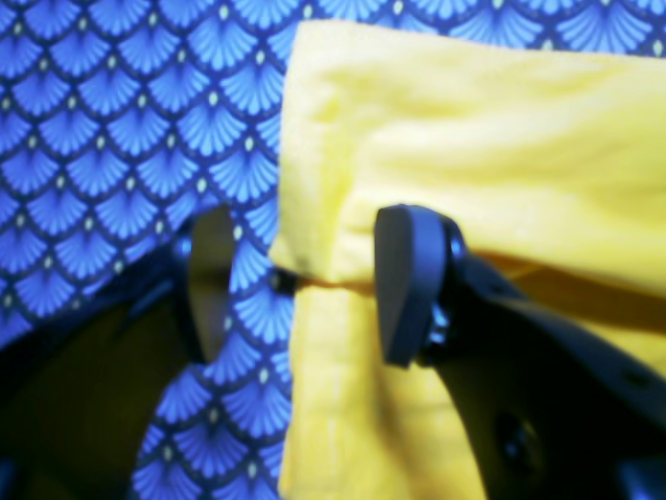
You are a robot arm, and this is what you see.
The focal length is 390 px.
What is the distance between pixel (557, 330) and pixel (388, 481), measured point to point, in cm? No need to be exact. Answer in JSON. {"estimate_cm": 11}
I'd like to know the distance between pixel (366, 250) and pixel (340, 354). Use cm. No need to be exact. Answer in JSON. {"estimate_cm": 4}
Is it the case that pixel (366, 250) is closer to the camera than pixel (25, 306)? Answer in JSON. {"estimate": true}
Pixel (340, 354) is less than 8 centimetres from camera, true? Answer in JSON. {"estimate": false}
